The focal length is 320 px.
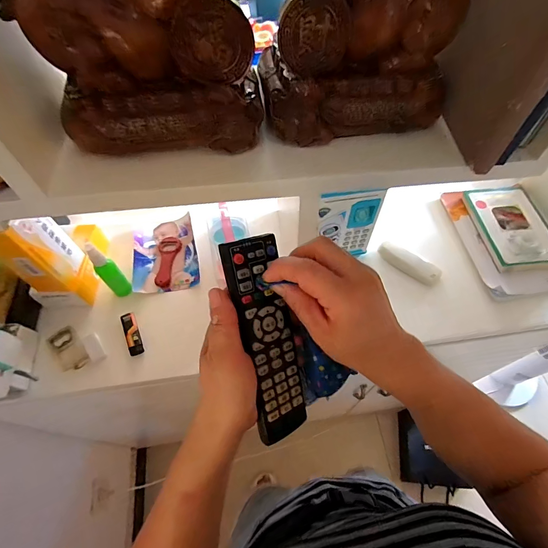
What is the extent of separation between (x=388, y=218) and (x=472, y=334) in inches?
12.33

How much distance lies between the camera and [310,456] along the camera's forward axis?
4.763 feet

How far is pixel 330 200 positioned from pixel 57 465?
0.871 meters

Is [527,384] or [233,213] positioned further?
[527,384]

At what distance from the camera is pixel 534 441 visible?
0.276 metres

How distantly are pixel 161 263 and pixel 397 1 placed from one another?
0.542 m

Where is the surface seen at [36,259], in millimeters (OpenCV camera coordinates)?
(-348, -17, 508)

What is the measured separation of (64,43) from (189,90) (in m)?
0.108

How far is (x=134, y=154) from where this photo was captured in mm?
407

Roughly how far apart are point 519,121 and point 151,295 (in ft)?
1.961

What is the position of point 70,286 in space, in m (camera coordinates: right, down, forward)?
(-0.343, 0.026, 0.578)

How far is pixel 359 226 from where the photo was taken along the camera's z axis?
59.1cm

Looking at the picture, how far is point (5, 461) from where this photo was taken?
654 mm

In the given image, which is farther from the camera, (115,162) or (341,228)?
(341,228)

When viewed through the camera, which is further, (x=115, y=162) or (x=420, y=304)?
(x=420, y=304)

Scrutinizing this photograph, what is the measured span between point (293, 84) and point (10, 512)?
35.73 inches

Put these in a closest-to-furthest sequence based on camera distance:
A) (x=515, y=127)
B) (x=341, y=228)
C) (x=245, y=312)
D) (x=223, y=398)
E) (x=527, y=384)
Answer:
(x=223, y=398) < (x=245, y=312) < (x=515, y=127) < (x=341, y=228) < (x=527, y=384)

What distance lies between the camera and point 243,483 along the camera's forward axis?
1.406 metres

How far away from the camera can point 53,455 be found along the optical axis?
0.768 metres

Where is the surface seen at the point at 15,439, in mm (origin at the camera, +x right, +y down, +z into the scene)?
(-536, 349, 688)

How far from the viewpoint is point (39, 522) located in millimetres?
697

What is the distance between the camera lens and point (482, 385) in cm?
134.6

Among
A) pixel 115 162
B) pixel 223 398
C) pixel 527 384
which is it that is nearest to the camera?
pixel 223 398
